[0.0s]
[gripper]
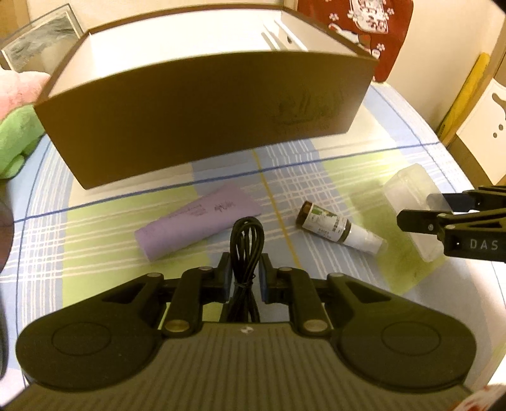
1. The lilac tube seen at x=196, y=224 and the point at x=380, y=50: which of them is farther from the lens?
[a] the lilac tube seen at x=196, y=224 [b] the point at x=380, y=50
[b] the point at x=380, y=50
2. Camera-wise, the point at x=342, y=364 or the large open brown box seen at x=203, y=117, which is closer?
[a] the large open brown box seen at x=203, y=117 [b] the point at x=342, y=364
[b] the point at x=342, y=364
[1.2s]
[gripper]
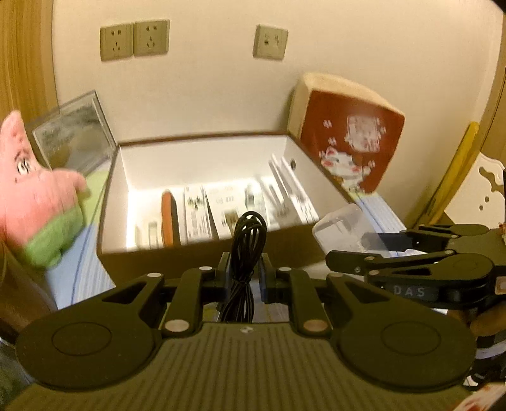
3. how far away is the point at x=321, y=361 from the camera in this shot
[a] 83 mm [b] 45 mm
[b] 45 mm
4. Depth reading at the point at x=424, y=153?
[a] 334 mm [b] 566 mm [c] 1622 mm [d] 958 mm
[d] 958 mm
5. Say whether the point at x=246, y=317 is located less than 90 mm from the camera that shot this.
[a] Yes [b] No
[b] No
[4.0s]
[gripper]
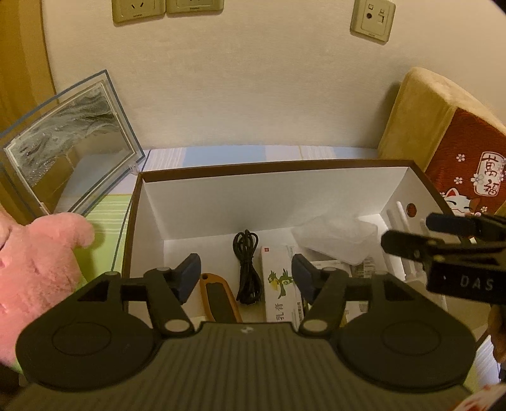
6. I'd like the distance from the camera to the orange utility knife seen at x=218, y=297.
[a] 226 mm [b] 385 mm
[a] 226 mm
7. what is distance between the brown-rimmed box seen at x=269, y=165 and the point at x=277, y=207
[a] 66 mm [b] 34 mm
[a] 66 mm
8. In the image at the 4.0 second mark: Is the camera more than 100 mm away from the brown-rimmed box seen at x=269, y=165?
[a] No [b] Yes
[b] Yes
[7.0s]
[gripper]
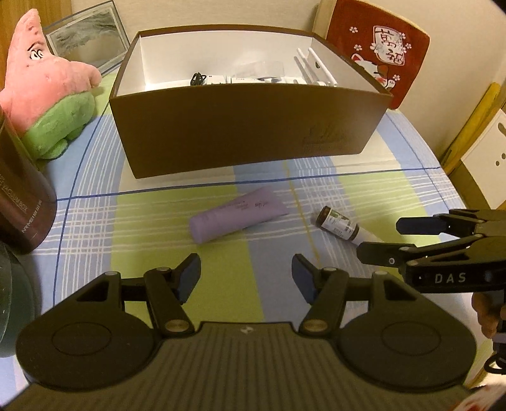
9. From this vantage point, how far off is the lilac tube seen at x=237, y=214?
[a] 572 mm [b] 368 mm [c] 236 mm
[c] 236 mm
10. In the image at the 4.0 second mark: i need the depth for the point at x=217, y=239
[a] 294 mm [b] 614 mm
[a] 294 mm
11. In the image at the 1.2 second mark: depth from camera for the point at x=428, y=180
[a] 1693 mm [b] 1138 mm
[b] 1138 mm
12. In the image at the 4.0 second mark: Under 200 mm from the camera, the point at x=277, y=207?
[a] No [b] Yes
[a] No
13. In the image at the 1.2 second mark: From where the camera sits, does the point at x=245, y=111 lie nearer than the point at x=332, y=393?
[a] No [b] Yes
[a] No
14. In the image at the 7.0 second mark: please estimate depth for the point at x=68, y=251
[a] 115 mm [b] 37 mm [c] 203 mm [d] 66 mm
[c] 203 mm
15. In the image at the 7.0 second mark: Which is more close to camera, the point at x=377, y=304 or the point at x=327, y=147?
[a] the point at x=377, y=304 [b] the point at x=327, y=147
[a] the point at x=377, y=304
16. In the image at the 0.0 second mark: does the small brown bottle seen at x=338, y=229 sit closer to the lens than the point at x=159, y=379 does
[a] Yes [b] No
[b] No
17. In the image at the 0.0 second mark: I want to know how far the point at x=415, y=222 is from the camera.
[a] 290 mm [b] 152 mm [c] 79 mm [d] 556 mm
[b] 152 mm
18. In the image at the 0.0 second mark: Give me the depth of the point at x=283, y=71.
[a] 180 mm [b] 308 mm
[a] 180 mm
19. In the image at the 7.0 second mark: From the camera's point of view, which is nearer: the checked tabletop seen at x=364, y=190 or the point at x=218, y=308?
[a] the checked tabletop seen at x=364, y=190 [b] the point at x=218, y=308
[b] the point at x=218, y=308
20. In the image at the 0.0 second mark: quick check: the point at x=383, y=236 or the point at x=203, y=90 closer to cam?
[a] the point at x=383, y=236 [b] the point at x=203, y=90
[b] the point at x=203, y=90
